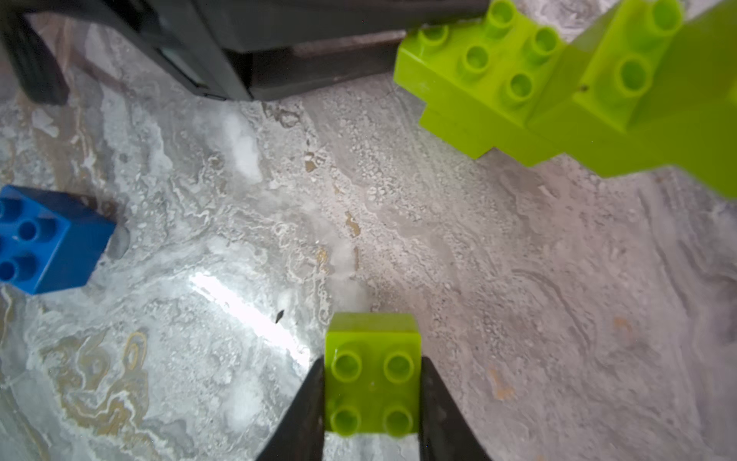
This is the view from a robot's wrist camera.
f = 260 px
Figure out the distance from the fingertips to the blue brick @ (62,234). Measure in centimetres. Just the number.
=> 13.2
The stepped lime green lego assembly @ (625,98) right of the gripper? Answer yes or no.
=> yes
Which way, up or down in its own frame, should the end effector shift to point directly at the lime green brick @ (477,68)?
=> up
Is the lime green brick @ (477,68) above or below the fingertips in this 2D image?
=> above
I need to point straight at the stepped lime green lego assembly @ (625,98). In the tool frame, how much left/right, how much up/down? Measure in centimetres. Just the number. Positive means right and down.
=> [6.2, -8.6]
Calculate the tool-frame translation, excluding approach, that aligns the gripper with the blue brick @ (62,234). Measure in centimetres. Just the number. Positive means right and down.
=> [-12.3, -3.9]
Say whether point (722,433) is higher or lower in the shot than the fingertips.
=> lower
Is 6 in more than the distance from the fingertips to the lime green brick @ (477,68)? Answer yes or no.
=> yes
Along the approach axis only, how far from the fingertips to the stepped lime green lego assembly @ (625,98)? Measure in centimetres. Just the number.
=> 0.7
